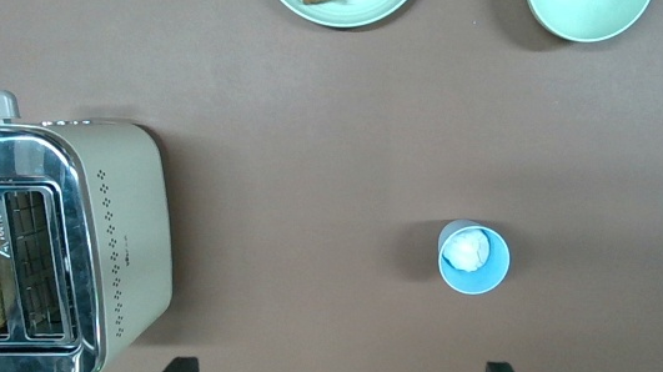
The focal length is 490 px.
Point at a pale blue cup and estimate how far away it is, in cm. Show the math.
Position in the image: (478, 281)
Edge pixels: (438, 257), (510, 257)
Span in the image = 510 − 438 = 72 px
True span ≈ 8.6 cm
Distance = focal length × true span / span in the image = 490 × 8.6 / 72 = 58.5 cm
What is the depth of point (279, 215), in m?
0.60
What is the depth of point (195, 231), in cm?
60.9
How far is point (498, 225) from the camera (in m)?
0.60
